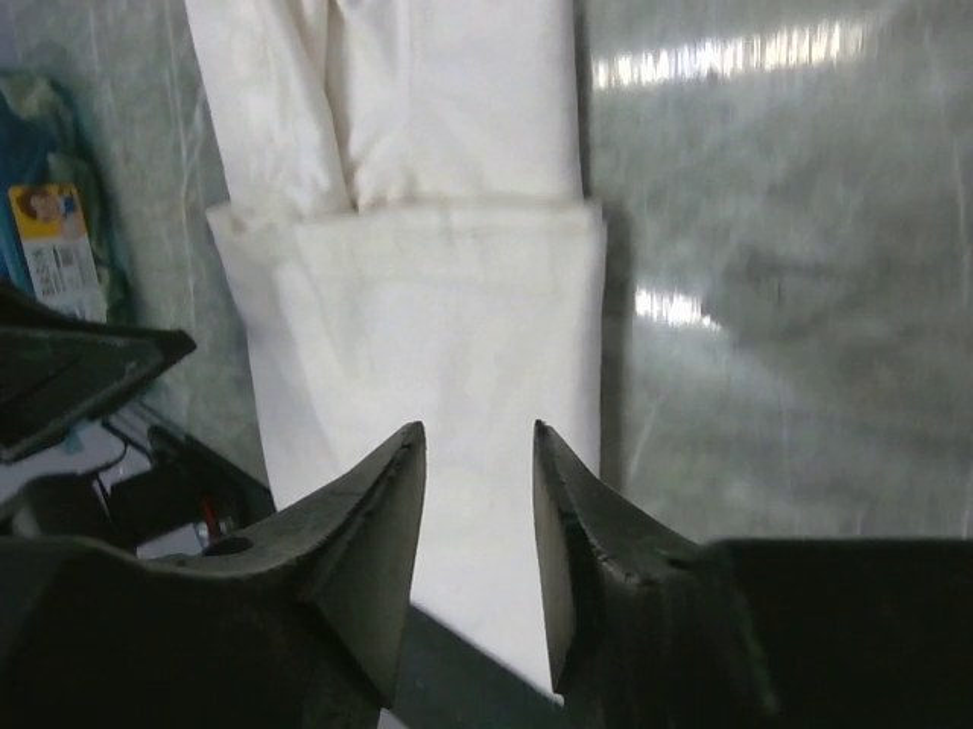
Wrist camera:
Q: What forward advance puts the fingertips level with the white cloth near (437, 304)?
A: Around 9.4cm to go.
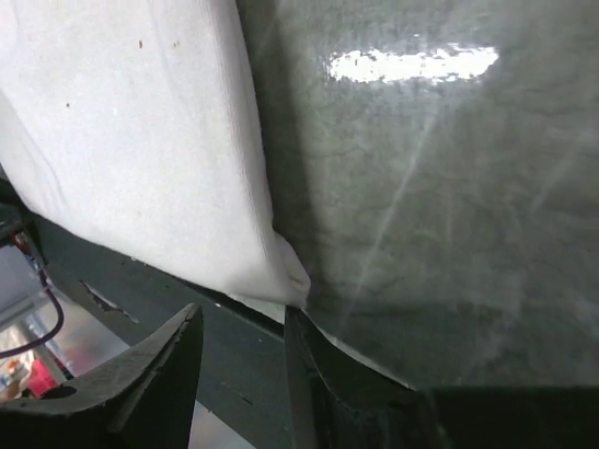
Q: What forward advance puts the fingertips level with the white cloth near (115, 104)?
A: Around 5.5cm to go.
